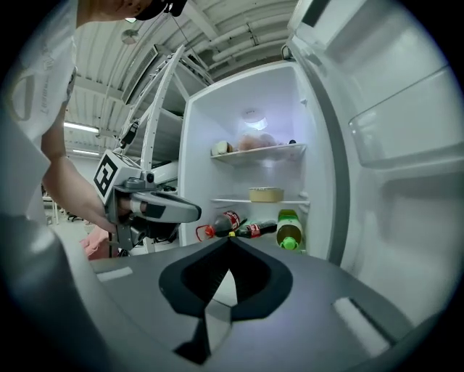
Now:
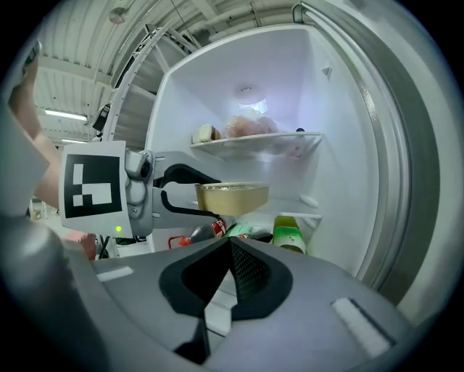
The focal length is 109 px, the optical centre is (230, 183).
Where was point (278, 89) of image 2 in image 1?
[275, 110]
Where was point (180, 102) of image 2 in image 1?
[201, 124]
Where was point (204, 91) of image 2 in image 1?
[218, 114]
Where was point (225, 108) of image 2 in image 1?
[234, 126]
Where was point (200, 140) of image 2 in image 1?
[218, 153]
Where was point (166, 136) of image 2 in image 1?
[194, 151]
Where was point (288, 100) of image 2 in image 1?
[283, 117]
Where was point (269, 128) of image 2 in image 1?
[269, 142]
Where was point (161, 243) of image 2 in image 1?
[191, 230]
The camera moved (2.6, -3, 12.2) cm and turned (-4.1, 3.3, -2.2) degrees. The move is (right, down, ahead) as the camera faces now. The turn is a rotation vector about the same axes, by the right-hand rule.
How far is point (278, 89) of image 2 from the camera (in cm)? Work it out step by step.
Same point in image 1: (275, 110)
Lens distortion: too large to triangulate
Depth by eye ≈ 30.0 cm
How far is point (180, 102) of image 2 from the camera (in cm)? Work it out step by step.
Same point in image 1: (201, 124)
Lens distortion: too large to triangulate
Depth by eye ≈ 30.4 cm
